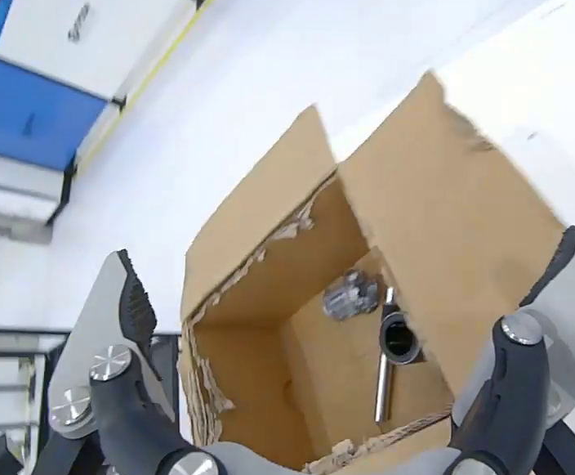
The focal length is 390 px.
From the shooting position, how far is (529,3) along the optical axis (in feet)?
3.410

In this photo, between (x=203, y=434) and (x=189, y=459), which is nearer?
(x=189, y=459)

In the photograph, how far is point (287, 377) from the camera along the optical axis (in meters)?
0.563

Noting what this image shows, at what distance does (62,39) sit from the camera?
3033mm

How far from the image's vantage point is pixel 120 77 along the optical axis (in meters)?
3.397

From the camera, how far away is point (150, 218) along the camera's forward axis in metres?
2.853

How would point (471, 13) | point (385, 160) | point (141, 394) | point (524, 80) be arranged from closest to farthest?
point (141, 394) < point (385, 160) < point (524, 80) < point (471, 13)

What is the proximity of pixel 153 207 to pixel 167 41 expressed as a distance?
135.8 centimetres

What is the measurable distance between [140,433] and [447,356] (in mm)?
233

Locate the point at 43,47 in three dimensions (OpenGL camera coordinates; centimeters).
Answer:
(-182.9, 141.9, -307.3)

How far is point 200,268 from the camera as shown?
1.780 feet

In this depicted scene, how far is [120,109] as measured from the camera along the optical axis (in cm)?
379.2

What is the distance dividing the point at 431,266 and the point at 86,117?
13.703 feet

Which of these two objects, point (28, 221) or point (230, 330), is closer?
point (230, 330)

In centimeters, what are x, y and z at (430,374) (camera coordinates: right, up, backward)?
(15.2, -15.4, -42.3)

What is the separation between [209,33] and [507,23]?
2255mm

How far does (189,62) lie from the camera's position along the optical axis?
2.939 metres

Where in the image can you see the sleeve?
[396,343]
